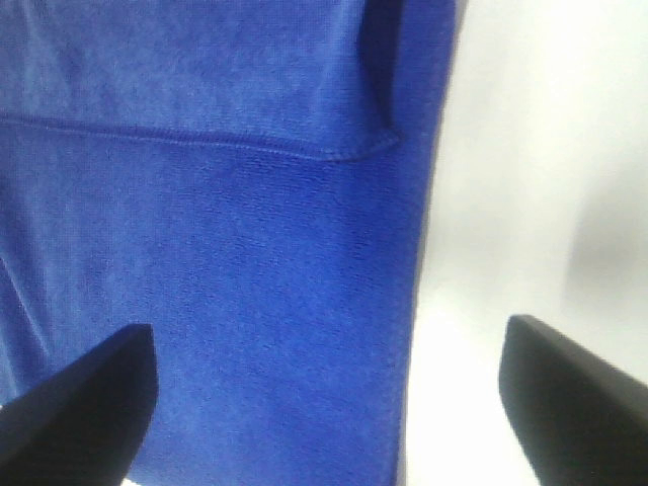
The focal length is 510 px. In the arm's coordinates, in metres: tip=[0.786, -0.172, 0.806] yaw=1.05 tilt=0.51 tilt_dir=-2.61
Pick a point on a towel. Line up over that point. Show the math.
Towel: at (201, 253)
Spot straight below the gripper: (395, 299)
Offset right in the picture ≈ -0.079 m
Offset up in the picture ≈ 0.010 m
Picture right, in the arm's axes = (cos(yaw), sin(yaw)) = (cos(1.05), sin(1.05)) = (0.498, 0.867)
Picture up, in the arm's axes = (-sin(yaw), cos(yaw)) = (-0.867, 0.498)
Move = offset right × picture right + offset up × picture up = -0.079 × (0.498, 0.867) + 0.010 × (-0.867, 0.498) = (-0.048, -0.064) m
Target = tip + move = (0.786, -0.172) + (-0.048, -0.064) = (0.738, -0.236) m
Length of the move = √((-0.048)² + (-0.064)²) = 0.080 m
Lined up to begin with (within 0.02 m)? 0.080 ≥ 0.02, so no
